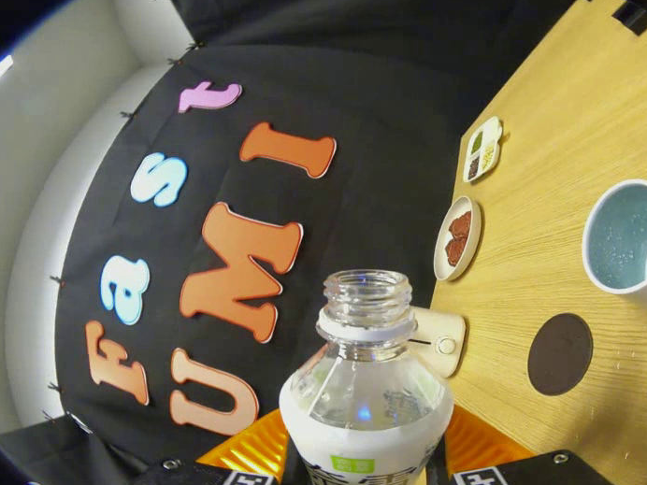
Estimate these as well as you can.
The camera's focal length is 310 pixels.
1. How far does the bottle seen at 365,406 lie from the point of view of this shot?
79 mm
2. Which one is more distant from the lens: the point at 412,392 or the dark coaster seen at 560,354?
The dark coaster seen at 560,354
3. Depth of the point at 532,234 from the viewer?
354 mm
